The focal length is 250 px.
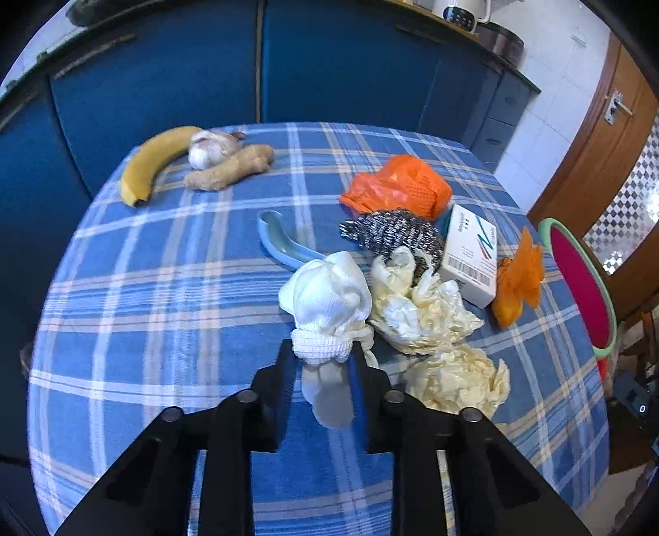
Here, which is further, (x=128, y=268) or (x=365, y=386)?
(x=128, y=268)

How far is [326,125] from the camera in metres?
0.306

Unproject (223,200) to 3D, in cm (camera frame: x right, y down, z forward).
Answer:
(-8.8, -7.2, 20.2)

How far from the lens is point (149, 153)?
199 millimetres

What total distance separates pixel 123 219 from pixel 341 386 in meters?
0.240

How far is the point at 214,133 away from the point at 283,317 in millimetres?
204

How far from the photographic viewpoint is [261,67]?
324 millimetres

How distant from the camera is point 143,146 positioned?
19.9 cm

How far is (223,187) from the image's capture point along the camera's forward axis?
0.692 ft

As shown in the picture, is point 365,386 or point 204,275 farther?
point 204,275

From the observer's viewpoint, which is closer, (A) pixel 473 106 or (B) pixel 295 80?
(B) pixel 295 80

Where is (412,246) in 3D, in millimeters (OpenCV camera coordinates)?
(52, -21, 144)

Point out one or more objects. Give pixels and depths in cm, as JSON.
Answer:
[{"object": "table", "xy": [165, 289], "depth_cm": 15.0}, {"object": "white sock", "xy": [325, 305], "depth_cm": 9.9}]

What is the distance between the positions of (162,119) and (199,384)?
0.444 meters

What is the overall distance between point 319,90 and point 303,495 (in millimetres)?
592

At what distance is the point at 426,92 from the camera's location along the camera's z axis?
50.8cm

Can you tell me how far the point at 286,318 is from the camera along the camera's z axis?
5.89 inches

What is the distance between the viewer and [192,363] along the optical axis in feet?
0.416
